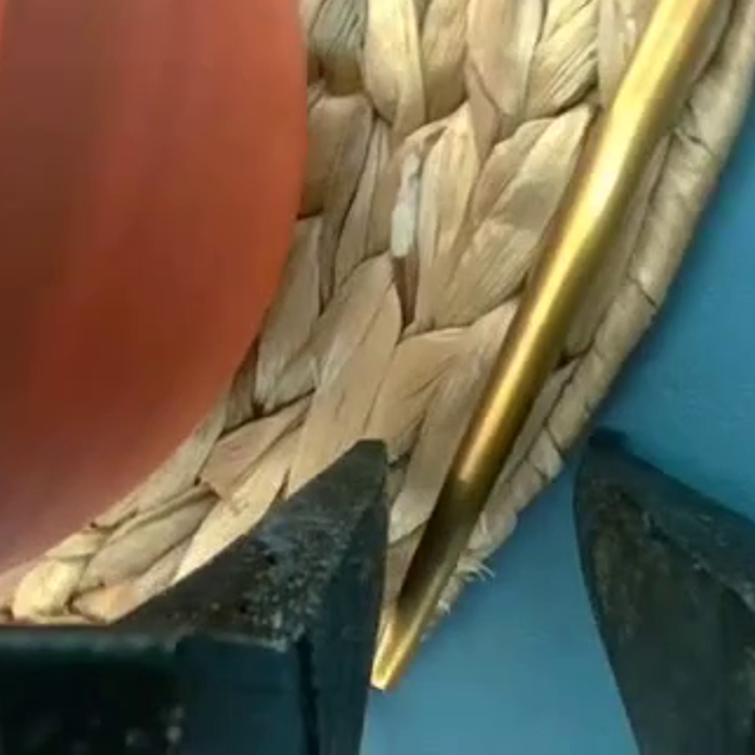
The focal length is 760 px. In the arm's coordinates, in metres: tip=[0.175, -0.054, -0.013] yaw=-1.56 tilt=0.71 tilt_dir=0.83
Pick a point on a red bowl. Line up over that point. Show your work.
Red bowl: pixel (52, 219)
Going straight down, the gripper lands at: (475, 465)
Gap right in the picture ~ 0.003 m
Gap up in the picture ~ 0.020 m
Picture right, in the arm's axes = (cos(yaw), sin(yaw)) = (cos(-1.56), sin(-1.56)) = (0.011, -1.000)
Picture up, in the arm's axes = (-sin(yaw), cos(yaw)) = (1.000, 0.011)
Move = gap right * picture right + gap up * picture up = 0.003 * (0.011, -1.000) + 0.020 * (1.000, 0.011) = (0.020, -0.003) m
Goal = tip + move = (0.175, -0.054) + (0.020, -0.003) = (0.195, -0.057) m
Length of the move = sqrt(0.020**2 + (-0.003)**2) = 0.02022 m
Lined up before the move (within 0.02 m)? 0.02022 >= 0.02, so no
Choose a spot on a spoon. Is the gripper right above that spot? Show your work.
Spoon: pixel (577, 263)
Going straight down, the gripper lands at: (475, 465)
Gap right in the picture ~ 0.023 m
Gap up in the picture ~ 0.023 m
Picture right, in the arm's axes = (cos(yaw), sin(yaw)) = (cos(-1.56), sin(-1.56)) = (0.011, -1.000)
Picture up, in the arm's axes = (-sin(yaw), cos(yaw)) = (1.000, 0.011)
Move = gap right * picture right + gap up * picture up = 0.023 * (0.011, -1.000) + 0.023 * (1.000, 0.011) = (0.023, -0.023) m
Goal = tip + move = (0.175, -0.054) + (0.023, -0.023) = (0.198, -0.077) m
Length of the move = sqrt(0.023**2 + (-0.023)**2) = 0.033 m
Lined up (within 0.02 m)? 0.033 >= 0.02, so no
